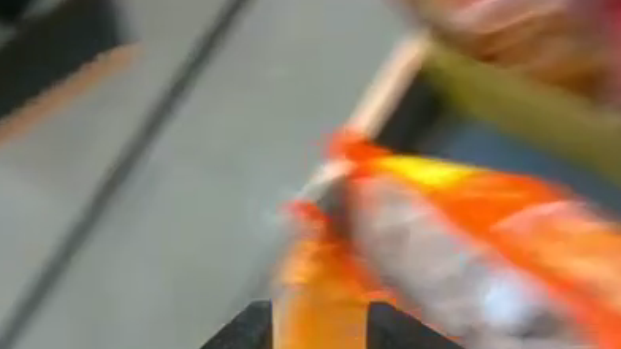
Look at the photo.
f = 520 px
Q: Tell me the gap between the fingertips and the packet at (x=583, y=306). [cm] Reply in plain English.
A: From the end effector fingertips to the packet at (x=583, y=306) it is 6.0 centimetres.
